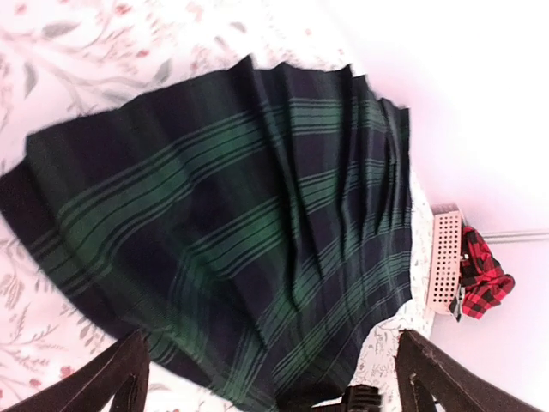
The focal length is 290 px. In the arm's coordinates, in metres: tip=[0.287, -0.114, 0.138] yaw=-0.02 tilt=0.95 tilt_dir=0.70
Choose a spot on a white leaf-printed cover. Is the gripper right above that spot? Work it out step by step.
White leaf-printed cover: at (77, 57)
Going straight down, the gripper lands at: (157, 302)
Gap right in the picture ≈ -0.061 m
Gap up in the picture ≈ 0.166 m
Picture right, in the arm's axes = (cos(yaw), sin(yaw)) = (cos(-0.02), sin(-0.02)) = (1.000, -0.020)
Picture up, in the arm's axes = (-sin(yaw), cos(yaw)) = (0.020, 1.000)
Move = gap right × picture right + gap up × picture up = -0.061 × (1.000, -0.020) + 0.166 × (0.020, 1.000) = (-0.058, 0.167) m
Target = tip + move = (0.287, -0.114) + (-0.058, 0.167) = (0.229, 0.053) m
Distance to move = √((-0.058)² + 0.167²) = 0.177 m
Lined up (within 0.02 m)? 0.177 ≥ 0.02, so no
